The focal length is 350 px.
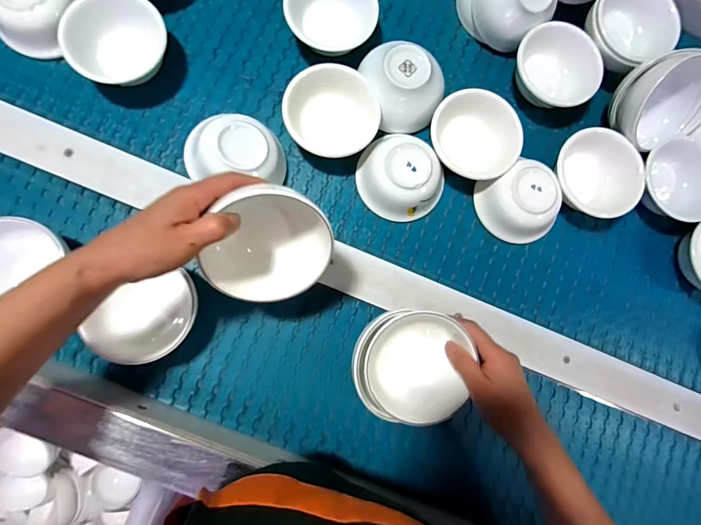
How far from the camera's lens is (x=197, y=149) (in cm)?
38.1

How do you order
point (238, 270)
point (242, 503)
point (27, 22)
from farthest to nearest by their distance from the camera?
point (27, 22)
point (238, 270)
point (242, 503)

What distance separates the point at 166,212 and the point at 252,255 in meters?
0.09

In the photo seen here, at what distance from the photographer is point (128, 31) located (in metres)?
0.39

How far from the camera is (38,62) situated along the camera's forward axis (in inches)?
16.76

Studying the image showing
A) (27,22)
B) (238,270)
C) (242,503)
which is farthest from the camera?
(27,22)

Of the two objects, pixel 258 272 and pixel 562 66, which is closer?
pixel 258 272

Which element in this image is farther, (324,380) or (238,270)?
(324,380)

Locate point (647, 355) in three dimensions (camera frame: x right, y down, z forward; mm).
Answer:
(393, 123, 462)

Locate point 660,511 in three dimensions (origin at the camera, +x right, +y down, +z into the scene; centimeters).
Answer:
(38.6, 31.1, 43.4)

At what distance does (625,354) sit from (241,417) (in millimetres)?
495

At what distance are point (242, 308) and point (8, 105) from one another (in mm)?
365

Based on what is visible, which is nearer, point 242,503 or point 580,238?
point 242,503

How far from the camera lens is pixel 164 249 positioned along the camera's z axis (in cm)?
25.5

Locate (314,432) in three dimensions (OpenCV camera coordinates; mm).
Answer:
(-42, 198, 407)

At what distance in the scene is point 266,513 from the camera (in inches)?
9.02

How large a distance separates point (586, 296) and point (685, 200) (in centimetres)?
18.9

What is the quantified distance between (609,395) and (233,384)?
477 mm

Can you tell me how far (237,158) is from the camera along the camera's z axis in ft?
1.21

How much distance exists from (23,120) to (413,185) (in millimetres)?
465

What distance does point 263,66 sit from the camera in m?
0.45

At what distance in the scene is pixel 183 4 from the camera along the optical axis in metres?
0.45

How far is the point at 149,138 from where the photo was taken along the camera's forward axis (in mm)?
425
